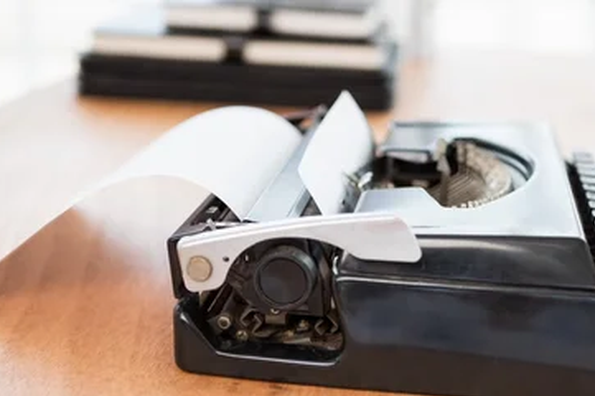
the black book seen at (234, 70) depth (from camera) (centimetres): 136.2
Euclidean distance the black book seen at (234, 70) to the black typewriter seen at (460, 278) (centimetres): 64.4
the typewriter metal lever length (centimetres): 11.6
